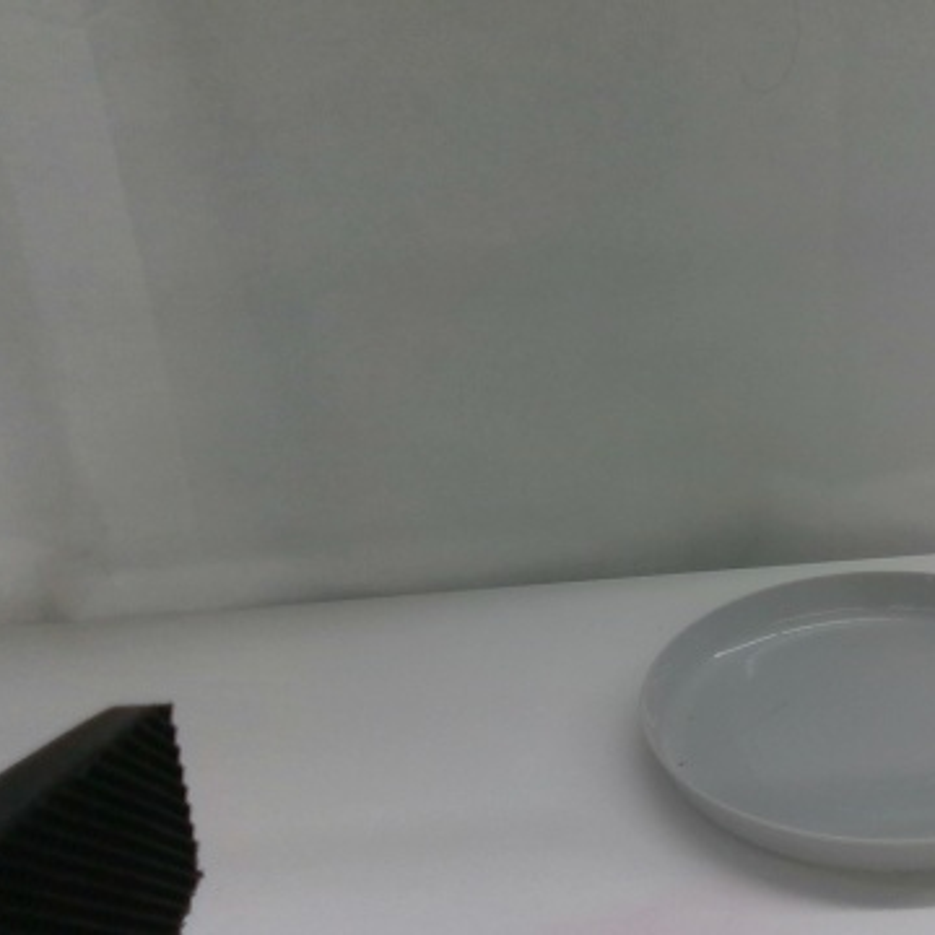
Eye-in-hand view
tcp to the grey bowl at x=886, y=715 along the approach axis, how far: Approximately 30.1 cm.
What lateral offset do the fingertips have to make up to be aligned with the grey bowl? 9.1 cm right.
